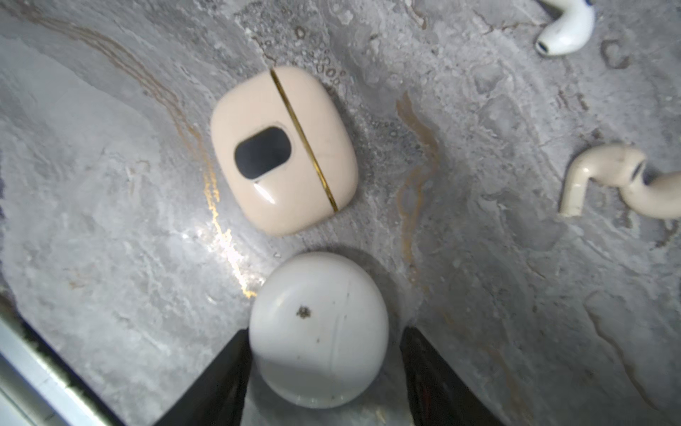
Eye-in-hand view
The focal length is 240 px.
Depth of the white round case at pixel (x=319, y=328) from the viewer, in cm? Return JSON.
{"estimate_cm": 7.7}

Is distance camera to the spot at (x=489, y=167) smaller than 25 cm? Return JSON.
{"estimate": true}

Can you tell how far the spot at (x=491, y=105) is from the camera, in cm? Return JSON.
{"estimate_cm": 10.2}

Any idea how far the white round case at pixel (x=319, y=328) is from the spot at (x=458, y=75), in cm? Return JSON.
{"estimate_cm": 11.0}

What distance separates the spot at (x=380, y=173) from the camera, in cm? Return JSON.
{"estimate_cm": 10.0}

